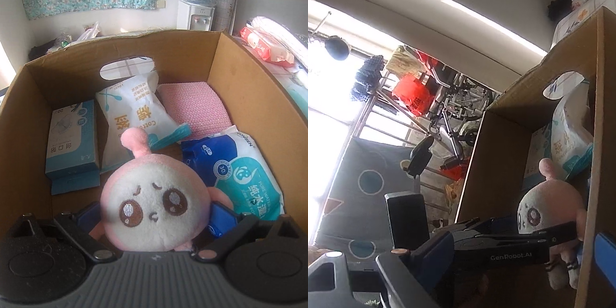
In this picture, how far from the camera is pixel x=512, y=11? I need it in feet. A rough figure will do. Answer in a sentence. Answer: The estimated depth of pixel x=512, y=11 from the camera is 5 feet.
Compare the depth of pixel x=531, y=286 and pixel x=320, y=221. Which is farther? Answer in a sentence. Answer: Measured from the camera, the farther of pixel x=531, y=286 and pixel x=320, y=221 is pixel x=320, y=221.
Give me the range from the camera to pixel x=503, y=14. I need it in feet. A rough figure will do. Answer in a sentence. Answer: The estimated depth of pixel x=503, y=14 from the camera is 5 feet.
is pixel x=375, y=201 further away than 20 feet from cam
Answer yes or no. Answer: no
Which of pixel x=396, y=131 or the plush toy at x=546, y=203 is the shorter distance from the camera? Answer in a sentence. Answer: Looking at pixel x=396, y=131 and the plush toy at x=546, y=203, what sits nearer the lens is the plush toy at x=546, y=203.
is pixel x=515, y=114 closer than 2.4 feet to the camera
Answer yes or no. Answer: yes
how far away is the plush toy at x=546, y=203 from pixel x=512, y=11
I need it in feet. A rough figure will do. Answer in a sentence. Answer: The straight-line distance between pixel x=512, y=11 and the plush toy at x=546, y=203 is 5 feet.
